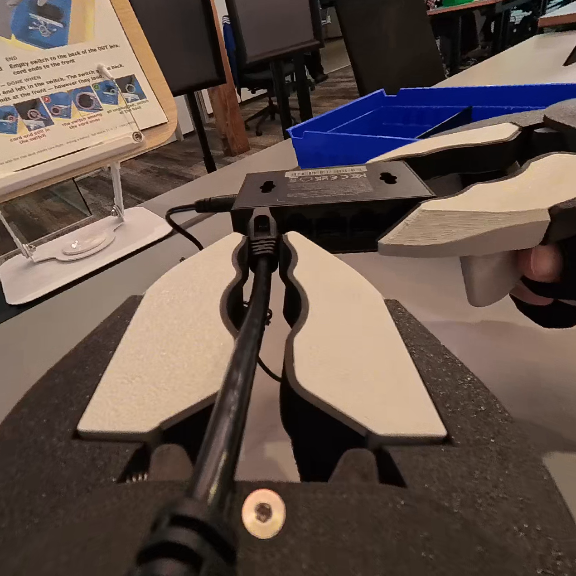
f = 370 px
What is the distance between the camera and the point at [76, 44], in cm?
The camera is 38.4 centimetres from the point at [76, 44].
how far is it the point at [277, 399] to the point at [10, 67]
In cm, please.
They're about 43.2 centimetres apart.
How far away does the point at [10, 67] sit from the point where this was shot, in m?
Maybe 0.351 metres.
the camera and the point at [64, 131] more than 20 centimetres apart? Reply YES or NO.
YES
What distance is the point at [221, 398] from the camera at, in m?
Close to 0.069 metres.
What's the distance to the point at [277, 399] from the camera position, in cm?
That's 26.4 centimetres.
